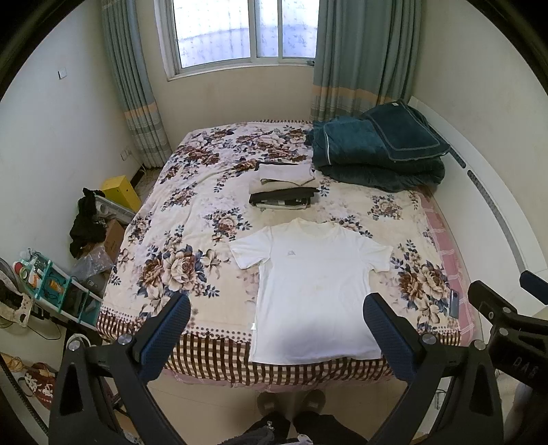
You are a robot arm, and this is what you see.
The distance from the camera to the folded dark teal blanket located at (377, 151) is 897 mm.
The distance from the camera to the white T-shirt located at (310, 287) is 747 mm.
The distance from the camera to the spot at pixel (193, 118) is 1689 mm.
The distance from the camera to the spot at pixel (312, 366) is 574 mm.
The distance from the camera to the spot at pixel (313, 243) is 869 mm.
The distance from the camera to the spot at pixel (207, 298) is 733 mm.
